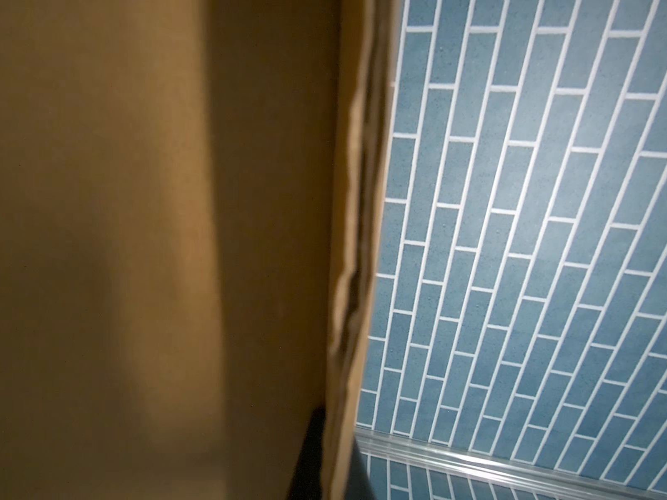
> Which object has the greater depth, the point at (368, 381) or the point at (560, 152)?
point at (368, 381)
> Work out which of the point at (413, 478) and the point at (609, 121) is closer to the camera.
point at (609, 121)
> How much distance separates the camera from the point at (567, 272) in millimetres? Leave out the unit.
459
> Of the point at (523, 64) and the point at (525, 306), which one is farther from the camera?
point at (525, 306)
